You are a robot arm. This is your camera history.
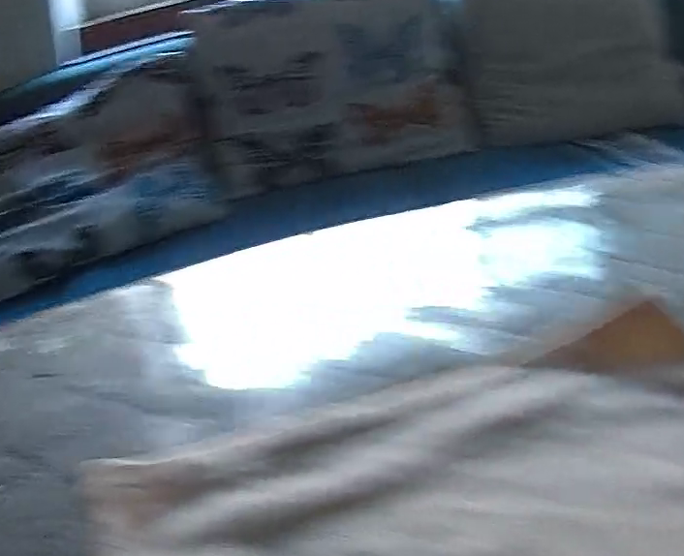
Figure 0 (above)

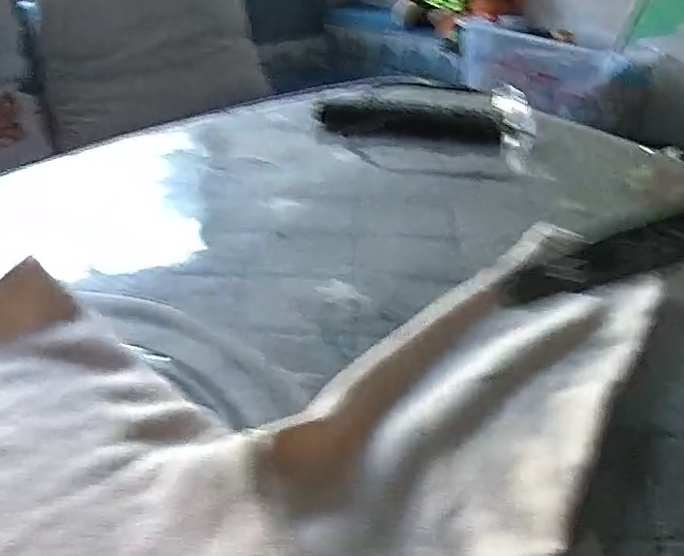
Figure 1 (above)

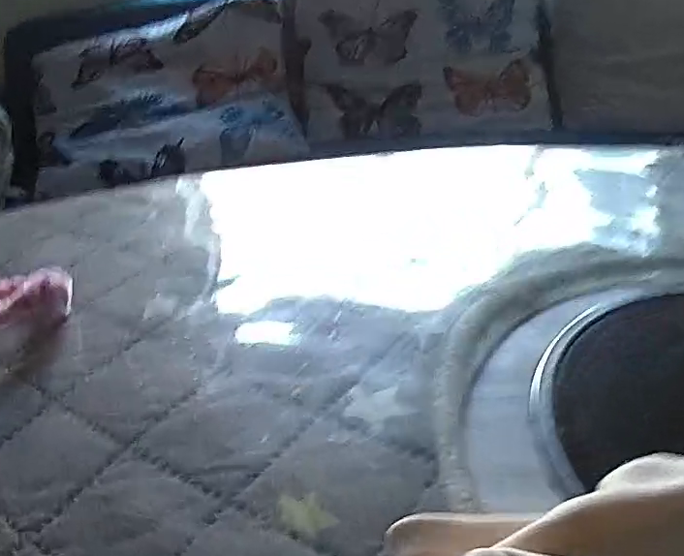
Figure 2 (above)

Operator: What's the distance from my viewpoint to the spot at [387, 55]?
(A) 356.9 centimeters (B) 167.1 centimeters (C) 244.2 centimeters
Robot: (B) 167.1 centimeters
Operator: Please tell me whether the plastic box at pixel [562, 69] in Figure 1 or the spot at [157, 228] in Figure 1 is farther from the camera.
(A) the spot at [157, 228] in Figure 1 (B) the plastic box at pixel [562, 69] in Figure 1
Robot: (B) the plastic box at pixel [562, 69] in Figure 1
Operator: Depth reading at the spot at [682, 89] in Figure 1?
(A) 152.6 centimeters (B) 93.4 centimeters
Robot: (A) 152.6 centimeters
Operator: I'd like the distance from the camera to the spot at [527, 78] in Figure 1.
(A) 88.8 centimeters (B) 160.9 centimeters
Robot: (B) 160.9 centimeters
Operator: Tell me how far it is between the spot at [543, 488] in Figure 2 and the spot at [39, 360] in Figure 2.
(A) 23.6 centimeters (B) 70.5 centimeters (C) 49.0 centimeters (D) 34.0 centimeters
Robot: (A) 23.6 centimeters
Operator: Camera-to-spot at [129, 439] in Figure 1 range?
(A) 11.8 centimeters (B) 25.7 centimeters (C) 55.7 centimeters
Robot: (B) 25.7 centimeters
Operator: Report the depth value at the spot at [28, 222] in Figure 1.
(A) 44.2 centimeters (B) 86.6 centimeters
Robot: (A) 44.2 centimeters
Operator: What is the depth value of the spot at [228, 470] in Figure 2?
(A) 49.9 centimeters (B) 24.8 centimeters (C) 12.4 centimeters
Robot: (B) 24.8 centimeters
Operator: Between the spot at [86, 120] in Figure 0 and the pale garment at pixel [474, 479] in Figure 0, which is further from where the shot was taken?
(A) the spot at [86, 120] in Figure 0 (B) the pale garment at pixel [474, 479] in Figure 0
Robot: (A) the spot at [86, 120] in Figure 0
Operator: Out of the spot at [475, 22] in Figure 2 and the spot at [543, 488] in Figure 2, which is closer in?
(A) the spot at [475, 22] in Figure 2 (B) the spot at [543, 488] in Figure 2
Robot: (B) the spot at [543, 488] in Figure 2
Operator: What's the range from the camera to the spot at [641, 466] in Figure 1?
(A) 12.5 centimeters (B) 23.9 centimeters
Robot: (B) 23.9 centimeters
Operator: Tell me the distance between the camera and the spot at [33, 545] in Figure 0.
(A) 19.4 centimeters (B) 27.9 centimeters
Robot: (B) 27.9 centimeters
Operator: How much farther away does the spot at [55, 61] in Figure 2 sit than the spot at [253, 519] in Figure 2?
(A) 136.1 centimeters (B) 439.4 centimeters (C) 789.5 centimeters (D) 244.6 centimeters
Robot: (A) 136.1 centimeters
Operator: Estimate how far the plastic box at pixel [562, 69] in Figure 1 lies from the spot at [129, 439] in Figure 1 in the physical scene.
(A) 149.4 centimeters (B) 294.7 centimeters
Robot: (A) 149.4 centimeters
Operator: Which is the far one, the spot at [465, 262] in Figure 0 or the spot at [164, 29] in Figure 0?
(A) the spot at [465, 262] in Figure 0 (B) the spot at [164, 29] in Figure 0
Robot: (B) the spot at [164, 29] in Figure 0
